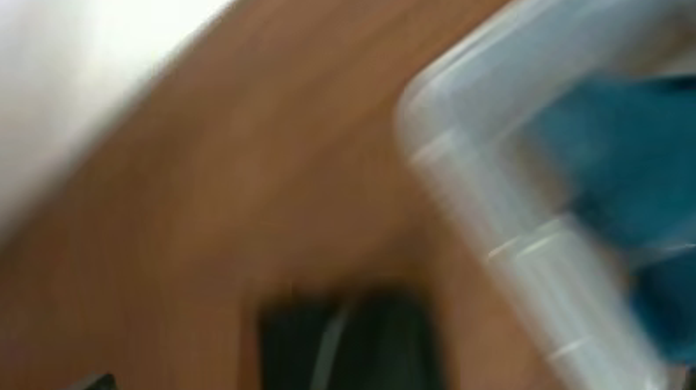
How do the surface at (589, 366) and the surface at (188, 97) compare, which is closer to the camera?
the surface at (589, 366)
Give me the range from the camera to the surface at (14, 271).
56.4 cm
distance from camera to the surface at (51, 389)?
53.8 cm
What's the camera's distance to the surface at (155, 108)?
50.6 cm
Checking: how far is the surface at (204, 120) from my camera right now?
48.4 cm
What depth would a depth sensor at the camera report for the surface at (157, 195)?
50.1 cm
